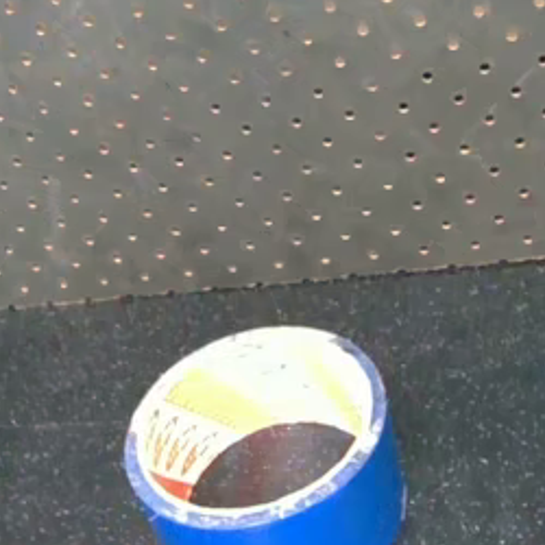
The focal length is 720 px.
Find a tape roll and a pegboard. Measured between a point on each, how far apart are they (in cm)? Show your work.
Tape roll: at (264, 469), depth ≈ 28.1 cm
Pegboard: at (443, 35), depth ≈ 31.8 cm
Difference in the image plane ≈ 19.6 cm
Depth difference = 31.8 - 28.1 = 3.7 cm
Distance = √(difference in the image plane² + depth difference²) = √(19.6² + 3.7²) = 19.9 cm
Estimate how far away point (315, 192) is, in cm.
36.5
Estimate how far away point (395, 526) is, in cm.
25.0
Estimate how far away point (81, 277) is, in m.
0.41
